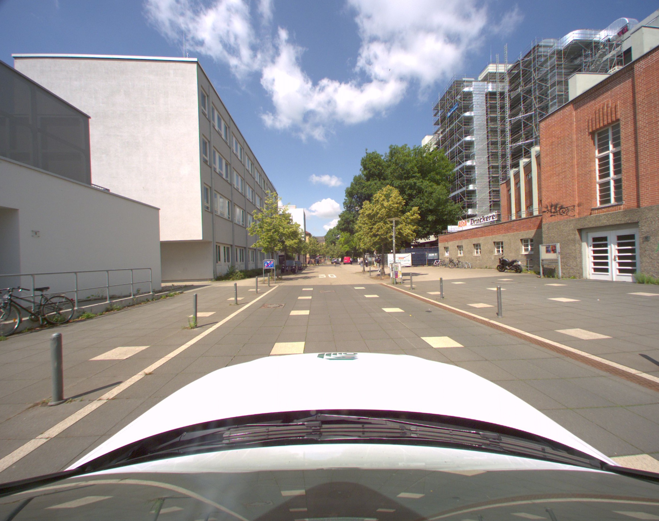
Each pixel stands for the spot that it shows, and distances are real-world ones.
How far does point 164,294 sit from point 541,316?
43.1 feet

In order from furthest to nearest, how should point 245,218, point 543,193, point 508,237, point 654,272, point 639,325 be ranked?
point 245,218 > point 508,237 > point 543,193 > point 654,272 > point 639,325

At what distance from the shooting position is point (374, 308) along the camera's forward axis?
7.65 metres

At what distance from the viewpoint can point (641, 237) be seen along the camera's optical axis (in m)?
10.0

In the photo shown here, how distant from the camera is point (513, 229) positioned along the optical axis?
20.1 metres

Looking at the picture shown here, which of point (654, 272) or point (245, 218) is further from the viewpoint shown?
point (245, 218)

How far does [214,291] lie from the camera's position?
12224 millimetres

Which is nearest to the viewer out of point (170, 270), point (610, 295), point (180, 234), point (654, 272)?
point (610, 295)

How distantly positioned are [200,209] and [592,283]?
74.2ft

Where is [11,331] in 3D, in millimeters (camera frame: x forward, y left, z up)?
(5159, 6758, -1486)

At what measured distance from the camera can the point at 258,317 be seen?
6656 mm

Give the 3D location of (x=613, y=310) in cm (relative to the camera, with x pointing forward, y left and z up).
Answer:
(628, -712, -130)

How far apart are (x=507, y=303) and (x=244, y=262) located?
26287 millimetres

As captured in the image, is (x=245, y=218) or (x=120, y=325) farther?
(x=245, y=218)

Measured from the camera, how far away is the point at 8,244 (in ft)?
23.4

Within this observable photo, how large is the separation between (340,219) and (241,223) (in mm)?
23570

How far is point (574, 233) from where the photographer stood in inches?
495

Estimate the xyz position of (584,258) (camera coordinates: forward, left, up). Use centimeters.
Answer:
(1239, -1259, 2)

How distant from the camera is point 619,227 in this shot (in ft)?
35.9

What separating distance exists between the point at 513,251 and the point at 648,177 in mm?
10984

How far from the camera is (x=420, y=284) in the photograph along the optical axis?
1377cm

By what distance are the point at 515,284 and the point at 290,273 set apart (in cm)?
2012

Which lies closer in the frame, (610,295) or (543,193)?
(610,295)
